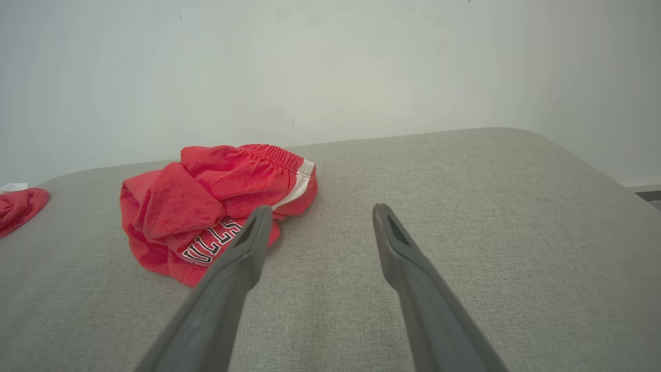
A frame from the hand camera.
Query: Which is the closer of the two, pixel (88, 285) or pixel (151, 151)?
Result: pixel (88, 285)
Query: Which is the closer of the two, pixel (84, 116) or pixel (320, 59)?
Result: pixel (320, 59)
Query: Which is the closer of the two, pixel (360, 18) or pixel (563, 133)?
Result: pixel (360, 18)
Query: Check whether the distance from the camera to pixel (244, 71) exceeds 110 centimetres. (yes/no)
Result: no
